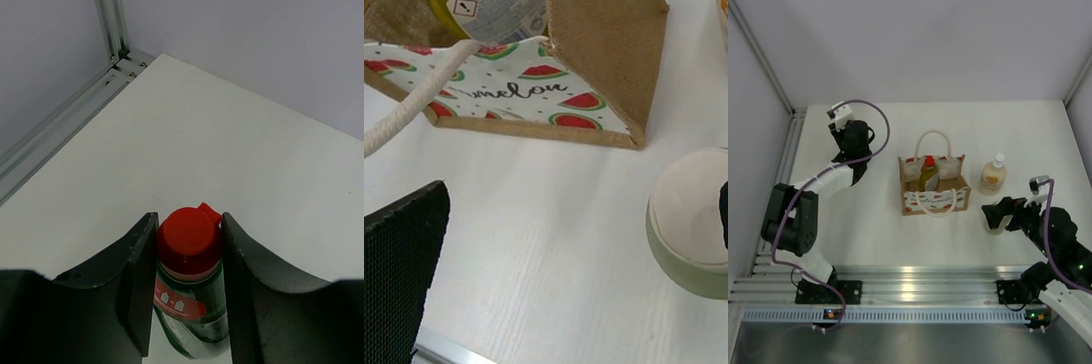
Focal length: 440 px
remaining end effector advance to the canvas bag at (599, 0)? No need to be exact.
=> Close to 18 centimetres.
